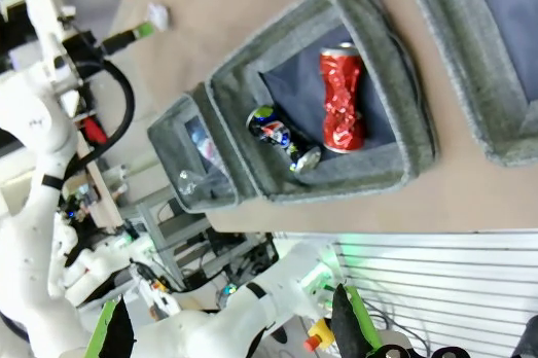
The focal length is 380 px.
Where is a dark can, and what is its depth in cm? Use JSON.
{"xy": [267, 126], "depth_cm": 53.7}
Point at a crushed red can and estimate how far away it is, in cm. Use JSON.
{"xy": [341, 64], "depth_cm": 37.6}
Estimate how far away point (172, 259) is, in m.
2.233
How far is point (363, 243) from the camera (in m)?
0.754
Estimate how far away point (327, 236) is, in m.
0.845
